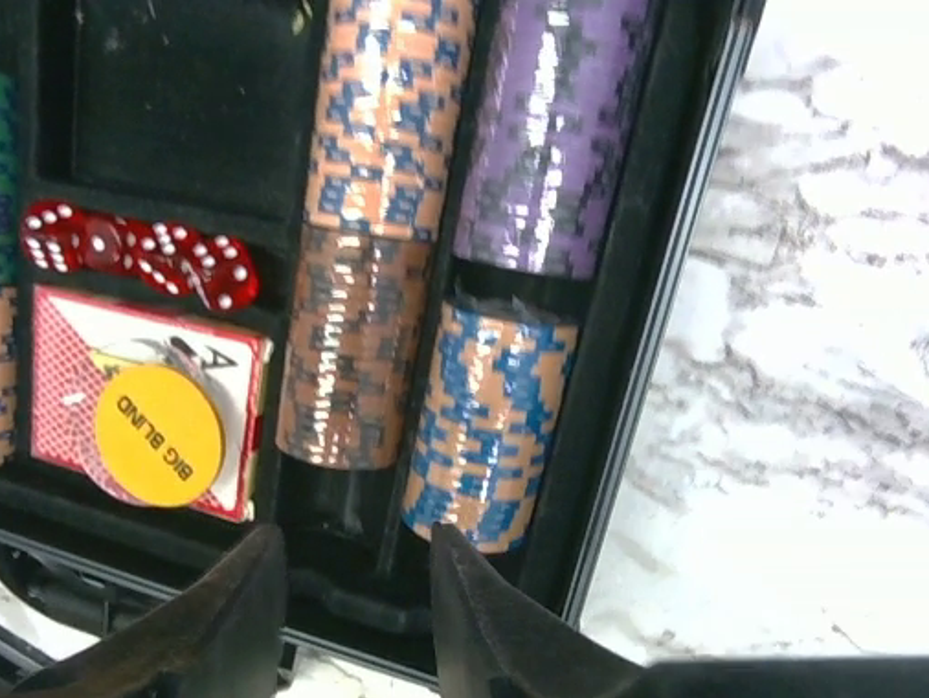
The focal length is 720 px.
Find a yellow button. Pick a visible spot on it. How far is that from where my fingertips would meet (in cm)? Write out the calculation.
Where the fingertips would meet: pixel (357, 540), depth ≈ 14.9 cm
Yellow button: pixel (156, 423), depth ≈ 23.4 cm
Ahead = object depth − fingertip depth = 23.4 − 14.9 = 8.5 cm
Right of the fingertips ≈ -6.9 cm
Down from the fingertips ≈ -2.7 cm
Distance = √(ahead² + right² + down²) = √(8.5² + (-6.9)² + (-2.7)²) = 11.3 cm
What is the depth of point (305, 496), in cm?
25.6
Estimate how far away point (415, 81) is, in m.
0.181
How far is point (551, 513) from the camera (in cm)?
20.8
